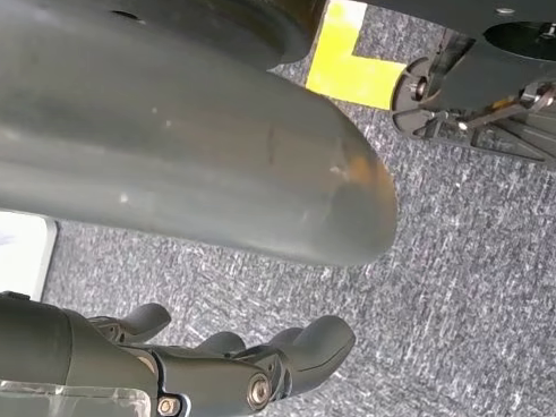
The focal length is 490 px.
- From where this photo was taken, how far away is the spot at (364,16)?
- The camera is 26.7 inches from the spot at (364,16).
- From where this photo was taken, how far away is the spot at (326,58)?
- The camera is 27.9 inches from the spot at (326,58).
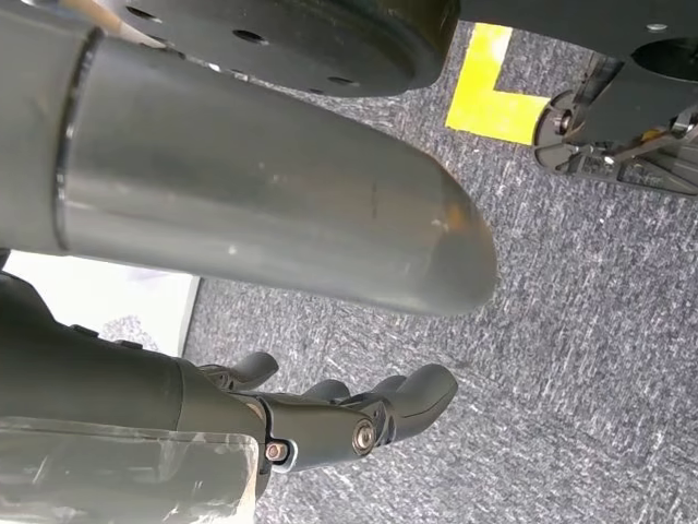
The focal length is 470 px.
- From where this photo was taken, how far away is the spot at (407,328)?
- The camera is 29.6 inches from the spot at (407,328).
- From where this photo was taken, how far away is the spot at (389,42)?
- The camera is 4.5 inches from the spot at (389,42).
